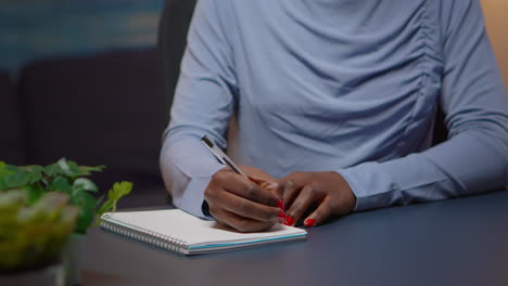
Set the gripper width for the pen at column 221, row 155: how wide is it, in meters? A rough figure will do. about 0.01m
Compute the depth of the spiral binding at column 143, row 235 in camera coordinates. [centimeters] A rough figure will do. about 95cm
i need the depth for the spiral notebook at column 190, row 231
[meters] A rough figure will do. about 0.96m
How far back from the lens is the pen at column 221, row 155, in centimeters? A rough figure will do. about 103cm
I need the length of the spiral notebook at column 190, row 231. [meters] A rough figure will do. about 0.22m
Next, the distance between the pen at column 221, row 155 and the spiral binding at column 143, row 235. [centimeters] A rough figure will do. about 14cm
